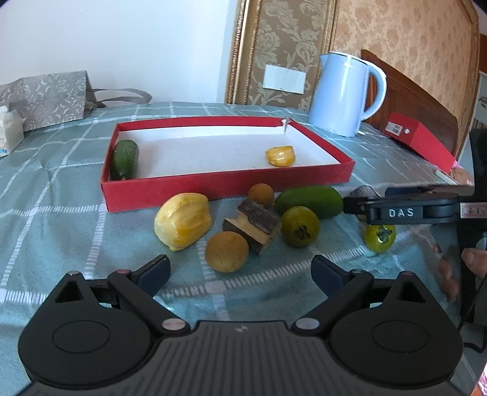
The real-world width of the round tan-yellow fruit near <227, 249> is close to 29 millimetres.
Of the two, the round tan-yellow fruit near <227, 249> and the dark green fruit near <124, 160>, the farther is the dark green fruit.
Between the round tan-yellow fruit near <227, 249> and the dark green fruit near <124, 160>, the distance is 153 millimetres.
